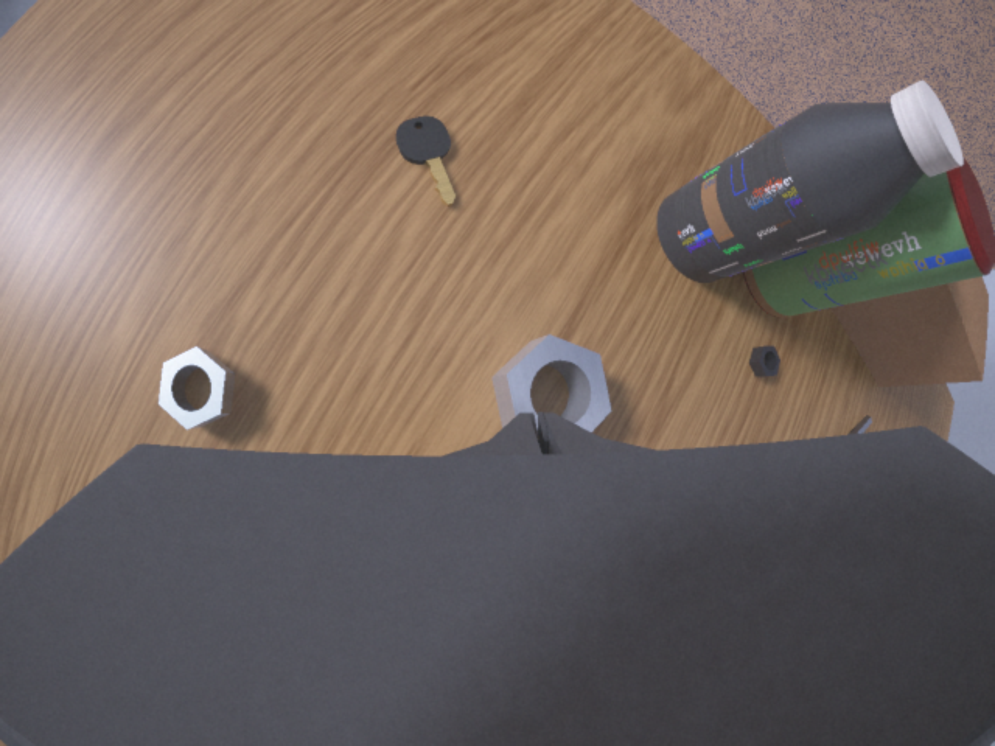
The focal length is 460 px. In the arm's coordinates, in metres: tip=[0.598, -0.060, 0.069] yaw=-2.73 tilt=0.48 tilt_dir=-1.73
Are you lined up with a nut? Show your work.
Nut: at (572, 370)
Going straight down, the gripper lands at: (484, 426)
Gap right in the image ≈ 0.032 m
Gap up in the image ≈ 0.021 m
Image right, in the arm's axes = (cos(yaw), sin(yaw)) = (cos(-2.73), sin(-2.73)) = (-0.916, -0.400)
Image up, in the arm's axes = (-sin(yaw), cos(yaw)) = (0.400, -0.916)
Move = gap right × image right + gap up × image up = 0.032 × (-0.916, -0.400) + 0.021 × (0.400, -0.916) = (-0.021, -0.032) m
Goal = tip + move = (0.598, -0.060) + (-0.021, -0.032) = (0.577, -0.092) m
Length of the move = √((-0.021)² + (-0.032)²) = 0.038 m
Lined up (within 0.02 m)? 0.038 ≥ 0.02, so no
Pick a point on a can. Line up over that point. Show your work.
Can: at (890, 254)
Going straight down, the gripper lands at: (484, 426)
Gap right in the image ≈ 0.146 m
Gap up in the image ≈ 0.065 m
Image right, in the arm's axes = (cos(yaw), sin(yaw)) = (cos(-2.73), sin(-2.73)) = (-0.916, -0.400)
Image up, in the arm's axes = (-sin(yaw), cos(yaw)) = (0.400, -0.916)
Move = gap right × image right + gap up × image up = 0.146 × (-0.916, -0.400) + 0.065 × (0.400, -0.916) = (-0.108, -0.118) m
Goal = tip + move = (0.598, -0.060) + (-0.108, -0.118) = (0.490, -0.178) m
Length of the move = √((-0.108)² + (-0.118)²) = 0.160 m
Lined up to begin with (within 0.02 m)? 0.160 ≥ 0.02, so no
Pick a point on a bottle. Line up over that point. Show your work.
Bottle: at (807, 184)
Going straight down, the gripper lands at: (484, 426)
Gap right in the image ≈ 0.091 m
Gap up in the image ≈ 0.080 m
Image right, in the arm's axes = (cos(yaw), sin(yaw)) = (cos(-2.73), sin(-2.73)) = (-0.916, -0.400)
Image up, in the arm's axes = (-sin(yaw), cos(yaw)) = (0.400, -0.916)
Move = gap right × image right + gap up × image up = 0.091 × (-0.916, -0.400) + 0.080 × (0.400, -0.916) = (-0.051, -0.110) m
Goal = tip + move = (0.598, -0.060) + (-0.051, -0.110) = (0.547, -0.170) m
Length of the move = √((-0.051)² + (-0.110)²) = 0.121 m
Lined up to begin with (within 0.02 m)? 0.121 ≥ 0.02, so no
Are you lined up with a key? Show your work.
Key: at (428, 149)
Going straight down, the gripper lands at: (484, 426)
Gap right in the image ≈ -0.024 m
Gap up in the image ≈ 0.114 m
Image right, in the arm's axes = (cos(yaw), sin(yaw)) = (cos(-2.73), sin(-2.73)) = (-0.916, -0.400)
Image up, in the arm's axes = (-sin(yaw), cos(yaw)) = (0.400, -0.916)
Move = gap right × image right + gap up × image up = -0.024 × (-0.916, -0.400) + 0.114 × (0.400, -0.916) = (0.068, -0.095) m
Goal = tip + move = (0.598, -0.060) + (0.068, -0.095) = (0.666, -0.155) m
Length of the move = √(0.068² + (-0.095)²) = 0.117 m
Lined up (within 0.02 m)? 0.117 ≥ 0.02, so no
